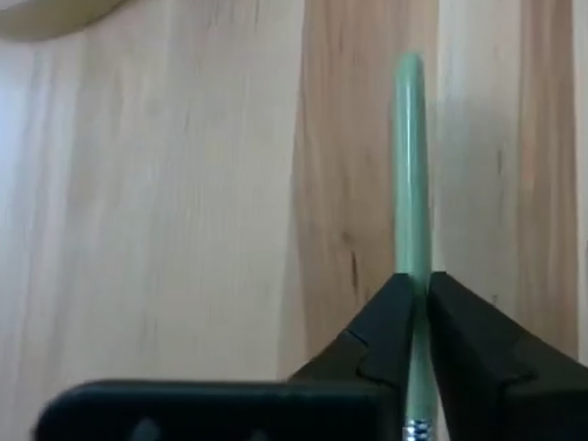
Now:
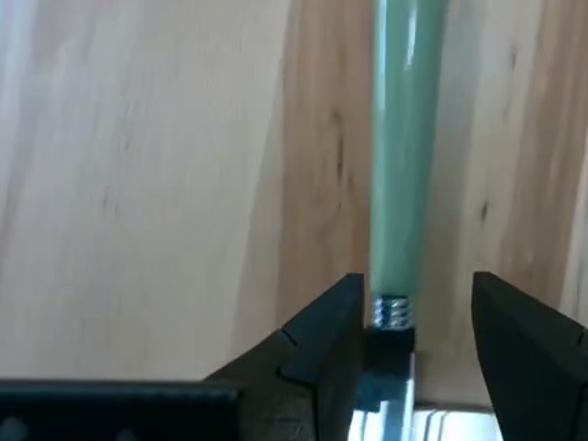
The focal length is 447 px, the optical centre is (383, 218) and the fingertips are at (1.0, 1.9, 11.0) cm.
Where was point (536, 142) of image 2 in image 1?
[532, 232]
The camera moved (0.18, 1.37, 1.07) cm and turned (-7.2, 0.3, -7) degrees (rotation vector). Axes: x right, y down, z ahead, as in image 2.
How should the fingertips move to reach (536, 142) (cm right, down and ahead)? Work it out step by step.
Same point in image 1: (532, 232)
Lens distortion: small
Without the rotation = (532, 232) rotated by (7.2, -0.3, 7) degrees = (530, 194)
Parallax in y = 194 - 142 = 52 px
Pixels from centre = 194 - 218 = -24 px
Depth = (focal length × move down - pixels from centre × move ahead) / parallax = (447 × 1.37 - (-24) × 1.07) / 52 = (612.39 - (-25.68)) / 52 = 638.07 / 52 = 12.3 cm
Right of the camera = (x - centre x) × depth / focal length = (536 - 383) × 12.3 / 447 = 4.2 cm
Down from the camera = (y - centre y) × depth / focal length = (142 - 218) × 12.3 / 447 = -2.1 cm
From the fingertips = (right, down, depth) - fingertips = (4.2, -2.1, 12.3) - (1.0, 1.9, 11.0) = (3.2, -4.0, 1.3) cm
Would closing now pinch that exact spot? no
